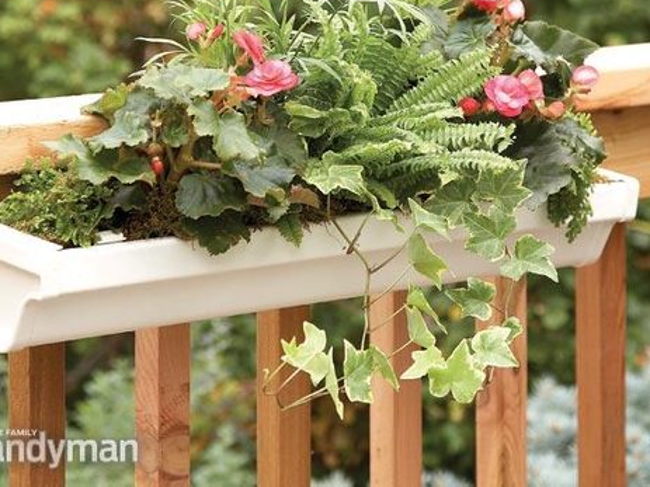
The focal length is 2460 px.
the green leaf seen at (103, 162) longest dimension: 0.3 feet
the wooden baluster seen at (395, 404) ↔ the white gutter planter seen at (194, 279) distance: 1.1 feet
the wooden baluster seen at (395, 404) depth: 7.6 feet
